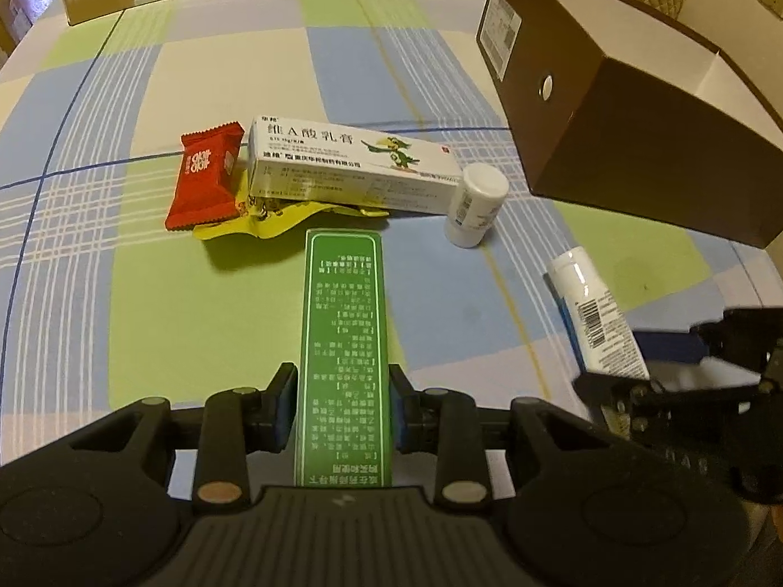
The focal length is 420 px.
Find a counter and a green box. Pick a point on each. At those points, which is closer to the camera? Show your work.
Counter: pixel (130, 307), depth ≈ 20.3 cm
Green box: pixel (346, 357), depth ≈ 13.6 cm
Comparison: 13.6 < 20.3
Answer: green box
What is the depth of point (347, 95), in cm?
31.5
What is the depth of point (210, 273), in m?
0.219
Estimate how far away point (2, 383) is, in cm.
16.7
